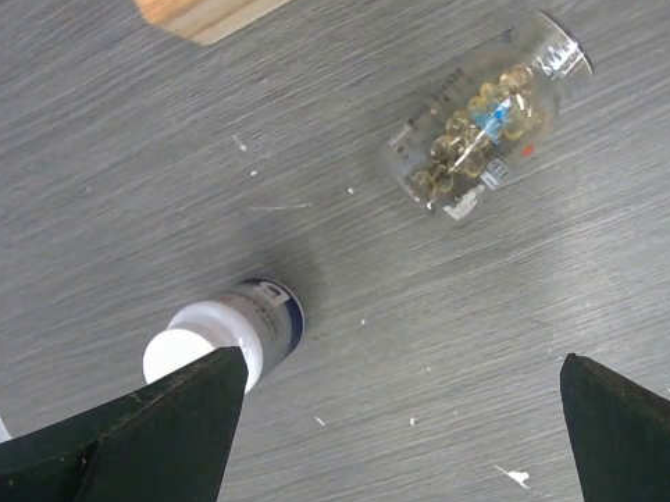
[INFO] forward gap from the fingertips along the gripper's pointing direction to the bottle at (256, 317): 3.0 inches.
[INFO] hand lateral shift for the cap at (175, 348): Left 3.8 inches.
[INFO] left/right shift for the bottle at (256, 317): Left 2.8 inches.
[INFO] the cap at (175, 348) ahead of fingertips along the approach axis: 1.9 inches.
